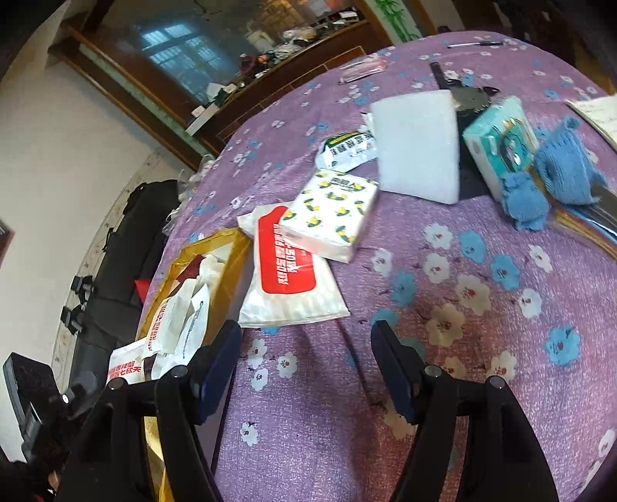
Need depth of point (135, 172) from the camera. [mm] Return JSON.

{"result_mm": 1248}

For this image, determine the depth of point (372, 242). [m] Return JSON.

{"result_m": 0.166}

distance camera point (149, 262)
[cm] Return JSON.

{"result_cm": 105.5}

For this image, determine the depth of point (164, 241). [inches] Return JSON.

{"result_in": 44.7}

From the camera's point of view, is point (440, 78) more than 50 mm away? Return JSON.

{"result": true}

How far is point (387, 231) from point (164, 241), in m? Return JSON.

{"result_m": 1.282}

